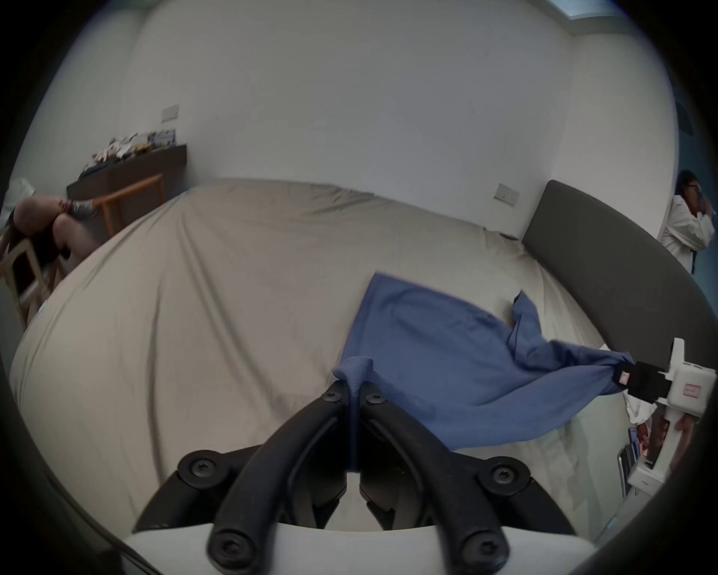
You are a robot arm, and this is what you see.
**Of the spot at 442,308 and the spot at 525,207, which is a longer way from the camera?**
The spot at 525,207.

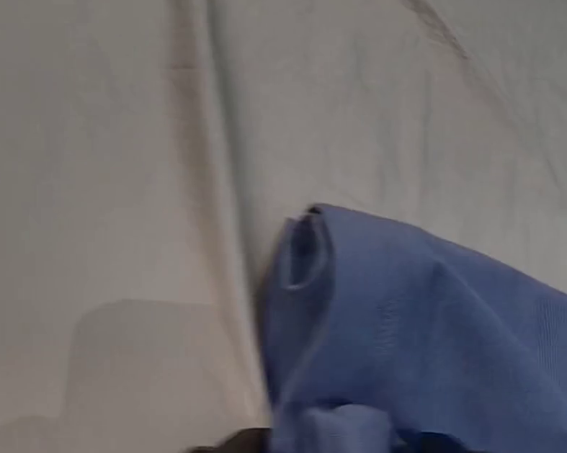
**Of the spot at 174,371 and the spot at 385,23, which is a longer way from the camera?**
The spot at 385,23.

